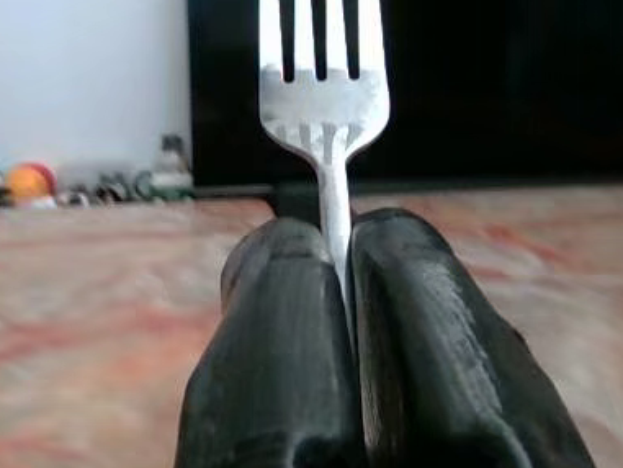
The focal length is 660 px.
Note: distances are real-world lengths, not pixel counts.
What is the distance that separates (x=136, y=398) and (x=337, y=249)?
0.369 metres

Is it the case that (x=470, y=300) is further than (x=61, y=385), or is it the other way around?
(x=61, y=385)

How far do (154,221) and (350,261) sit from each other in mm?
778

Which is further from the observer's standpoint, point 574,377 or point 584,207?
point 584,207

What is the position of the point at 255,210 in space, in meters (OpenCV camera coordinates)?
(-0.078, -0.031, 0.897)

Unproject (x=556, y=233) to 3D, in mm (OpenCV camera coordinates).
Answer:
(286, 0, 811)

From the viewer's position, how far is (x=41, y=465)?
0.358m

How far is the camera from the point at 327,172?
11.0 cm

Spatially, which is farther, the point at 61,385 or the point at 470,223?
the point at 470,223

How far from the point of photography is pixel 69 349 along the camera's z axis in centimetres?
49.1

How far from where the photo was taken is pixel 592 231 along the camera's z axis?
823 mm

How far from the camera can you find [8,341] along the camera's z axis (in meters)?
0.498

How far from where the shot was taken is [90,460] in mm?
365

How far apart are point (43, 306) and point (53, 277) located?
7.7cm

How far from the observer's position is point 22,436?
383mm

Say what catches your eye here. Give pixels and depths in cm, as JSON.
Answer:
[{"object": "fork", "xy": [324, 105], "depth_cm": 11.6}]

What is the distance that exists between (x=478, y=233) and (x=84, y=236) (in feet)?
1.560

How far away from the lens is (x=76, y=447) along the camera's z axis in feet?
1.233
